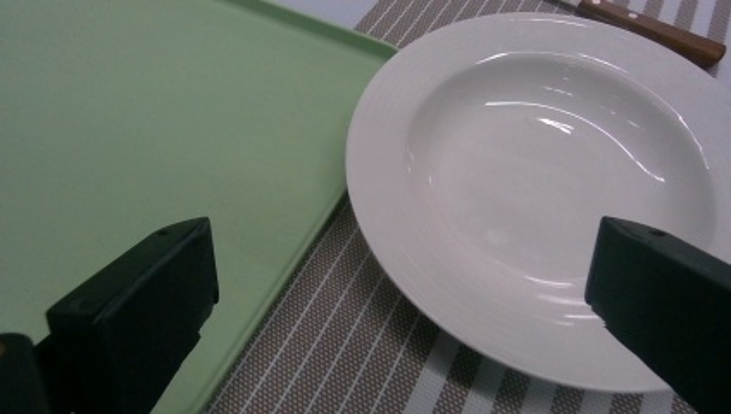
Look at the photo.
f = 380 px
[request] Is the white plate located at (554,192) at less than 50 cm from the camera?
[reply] yes
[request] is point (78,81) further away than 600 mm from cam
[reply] no
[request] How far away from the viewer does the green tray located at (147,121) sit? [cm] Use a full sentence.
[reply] The range from the camera to the green tray located at (147,121) is 24.5 cm.
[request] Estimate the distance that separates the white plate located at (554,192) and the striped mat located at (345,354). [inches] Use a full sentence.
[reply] The estimated distance from the striped mat located at (345,354) to the white plate located at (554,192) is 5.6 in.
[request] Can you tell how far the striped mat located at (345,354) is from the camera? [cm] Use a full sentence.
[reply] The distance from the camera to the striped mat located at (345,354) is 17.9 cm.
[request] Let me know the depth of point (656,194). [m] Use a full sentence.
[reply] The distance from the camera to point (656,194) is 0.204 m.
